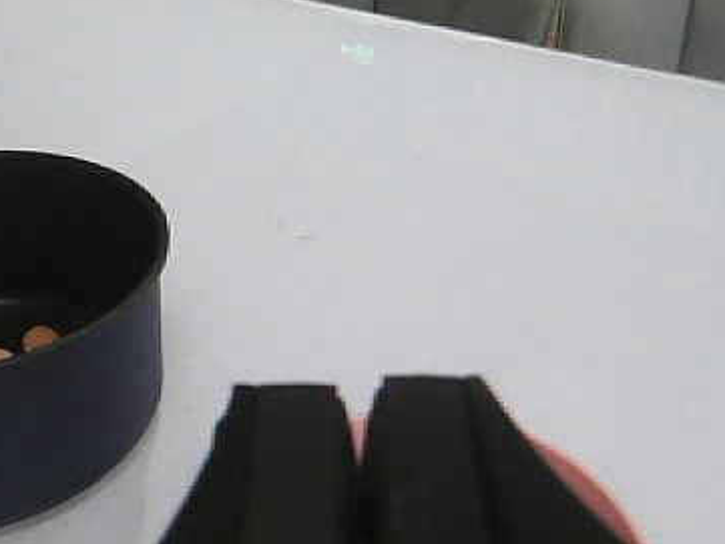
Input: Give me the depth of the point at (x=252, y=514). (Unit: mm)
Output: 91
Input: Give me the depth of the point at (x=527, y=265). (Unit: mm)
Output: 572
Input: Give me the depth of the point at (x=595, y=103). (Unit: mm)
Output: 773
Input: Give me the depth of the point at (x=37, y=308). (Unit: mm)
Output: 502
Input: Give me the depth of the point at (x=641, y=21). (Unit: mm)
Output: 1051
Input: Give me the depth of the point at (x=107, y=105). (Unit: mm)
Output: 728
